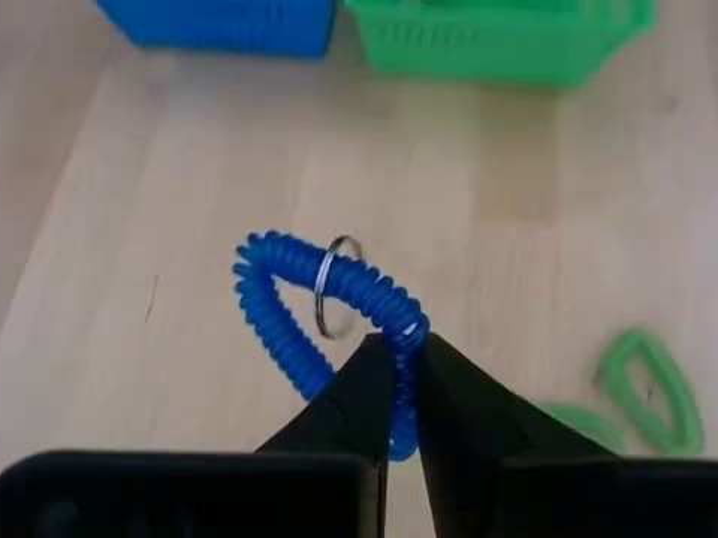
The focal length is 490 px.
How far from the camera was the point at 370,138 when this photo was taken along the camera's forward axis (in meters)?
0.28

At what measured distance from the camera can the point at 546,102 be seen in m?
0.29

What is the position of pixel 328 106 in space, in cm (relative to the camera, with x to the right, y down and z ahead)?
(-1.9, -9.7, 28.9)

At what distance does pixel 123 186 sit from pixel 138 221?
25 millimetres

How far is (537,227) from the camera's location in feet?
0.87

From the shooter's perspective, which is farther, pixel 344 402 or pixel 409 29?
pixel 409 29

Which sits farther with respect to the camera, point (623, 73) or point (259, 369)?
point (623, 73)

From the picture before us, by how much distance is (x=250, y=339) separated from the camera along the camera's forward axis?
23.9 cm

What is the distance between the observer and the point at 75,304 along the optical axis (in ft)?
0.80

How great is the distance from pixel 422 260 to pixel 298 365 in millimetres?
159

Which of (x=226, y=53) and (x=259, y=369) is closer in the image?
(x=259, y=369)

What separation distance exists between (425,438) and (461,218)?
0.666ft

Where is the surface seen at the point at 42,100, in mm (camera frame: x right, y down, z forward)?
(-194, -103, 287)

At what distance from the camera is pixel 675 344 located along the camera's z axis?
245mm

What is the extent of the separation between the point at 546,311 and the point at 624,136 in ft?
0.40

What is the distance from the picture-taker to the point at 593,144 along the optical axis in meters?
0.28

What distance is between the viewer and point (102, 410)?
226 mm
